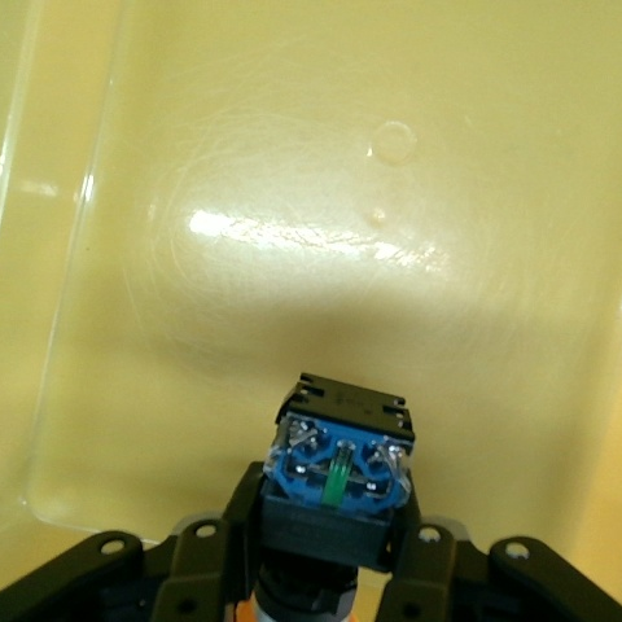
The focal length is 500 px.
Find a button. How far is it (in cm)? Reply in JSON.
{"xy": [336, 469], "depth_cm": 13.1}
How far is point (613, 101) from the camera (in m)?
0.194
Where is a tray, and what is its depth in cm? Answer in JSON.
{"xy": [376, 220], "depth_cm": 19.1}
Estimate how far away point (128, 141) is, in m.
0.184
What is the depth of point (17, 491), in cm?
18.5
